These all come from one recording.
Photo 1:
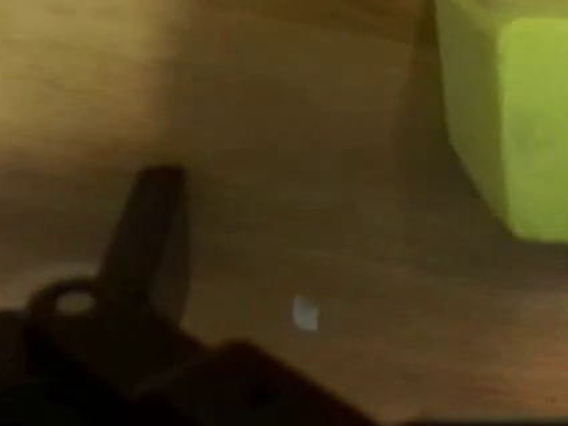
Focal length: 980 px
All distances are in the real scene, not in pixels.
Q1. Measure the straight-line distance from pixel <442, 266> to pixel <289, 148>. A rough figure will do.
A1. 3 cm

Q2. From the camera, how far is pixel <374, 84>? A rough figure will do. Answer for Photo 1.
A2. 16 cm

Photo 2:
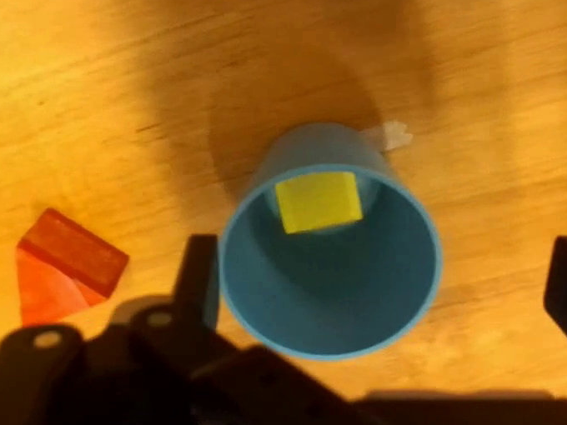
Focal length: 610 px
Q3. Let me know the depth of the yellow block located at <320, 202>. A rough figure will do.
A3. 25 cm

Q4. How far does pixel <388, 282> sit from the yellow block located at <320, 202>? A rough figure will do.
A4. 4 cm

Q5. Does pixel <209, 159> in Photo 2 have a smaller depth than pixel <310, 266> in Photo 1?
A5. No

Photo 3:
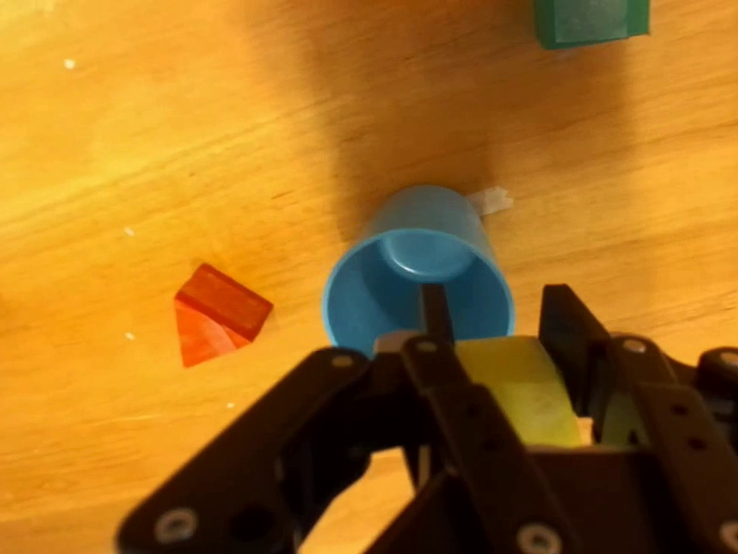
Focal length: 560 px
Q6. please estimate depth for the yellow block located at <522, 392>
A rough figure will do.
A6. 14 cm

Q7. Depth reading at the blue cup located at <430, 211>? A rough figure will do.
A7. 25 cm

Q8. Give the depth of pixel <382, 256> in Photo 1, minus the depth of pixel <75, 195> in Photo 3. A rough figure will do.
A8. -16 cm

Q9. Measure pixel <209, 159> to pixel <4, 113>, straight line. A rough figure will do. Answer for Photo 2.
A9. 10 cm

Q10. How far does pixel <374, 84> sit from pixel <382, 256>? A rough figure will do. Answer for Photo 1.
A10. 3 cm

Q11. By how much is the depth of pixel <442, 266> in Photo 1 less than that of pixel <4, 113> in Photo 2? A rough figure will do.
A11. 12 cm

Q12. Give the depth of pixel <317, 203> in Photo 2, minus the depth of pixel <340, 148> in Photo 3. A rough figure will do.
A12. -4 cm

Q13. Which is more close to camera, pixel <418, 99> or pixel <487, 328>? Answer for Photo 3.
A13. Pixel <487, 328>

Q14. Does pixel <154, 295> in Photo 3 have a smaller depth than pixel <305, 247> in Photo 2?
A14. No

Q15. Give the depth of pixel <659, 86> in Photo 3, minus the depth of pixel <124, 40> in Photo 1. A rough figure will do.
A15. 10 cm

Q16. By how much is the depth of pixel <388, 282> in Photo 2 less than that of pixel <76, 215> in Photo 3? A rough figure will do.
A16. 9 cm

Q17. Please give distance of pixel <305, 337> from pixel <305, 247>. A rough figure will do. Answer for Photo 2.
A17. 7 cm

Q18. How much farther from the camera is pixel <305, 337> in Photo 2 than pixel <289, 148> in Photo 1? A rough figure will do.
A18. 7 cm

